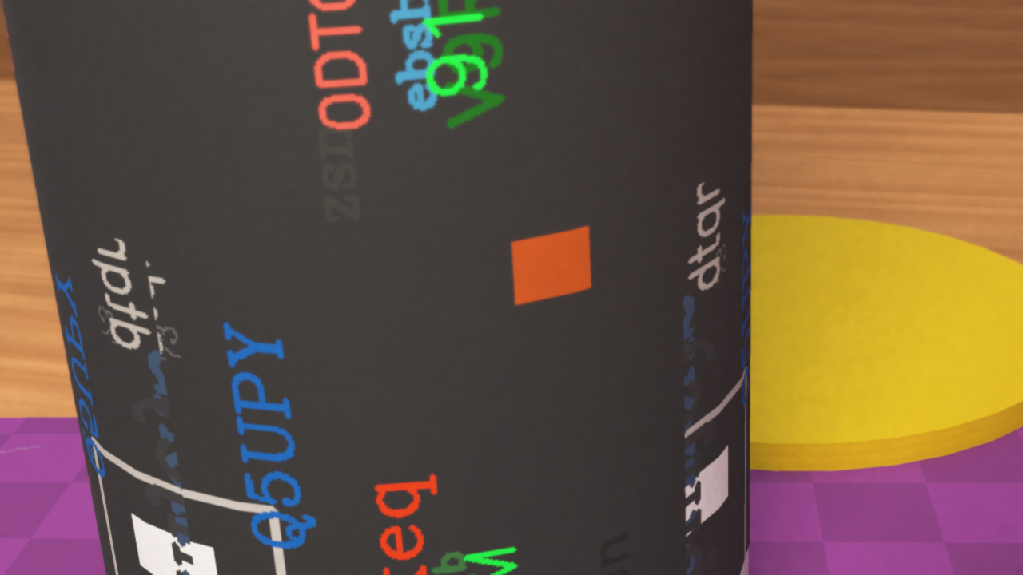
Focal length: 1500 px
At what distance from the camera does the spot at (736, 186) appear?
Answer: 131mm.
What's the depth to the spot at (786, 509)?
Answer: 187mm.
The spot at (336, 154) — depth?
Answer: 109mm.
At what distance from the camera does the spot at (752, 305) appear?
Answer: 236mm.
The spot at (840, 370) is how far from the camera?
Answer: 213mm.
